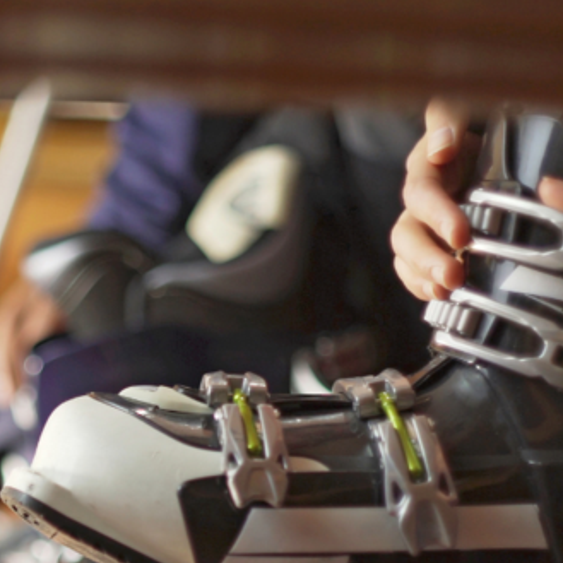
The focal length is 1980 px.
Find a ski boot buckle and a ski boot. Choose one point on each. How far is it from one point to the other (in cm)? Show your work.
Ski boot buckle: at (408, 461), depth ≈ 89.0 cm
Ski boot: at (433, 490), depth ≈ 88.7 cm
Offset in the image plane ≈ 1.7 cm
Depth offset = 89.0 − 88.7 = 0.3 cm
Distance = √(offset in the image plane² + depth offset²) = √(1.7² + 0.3²) = 1.7 cm
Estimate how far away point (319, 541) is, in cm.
88.0
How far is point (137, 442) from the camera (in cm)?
89.1
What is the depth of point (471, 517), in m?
0.90
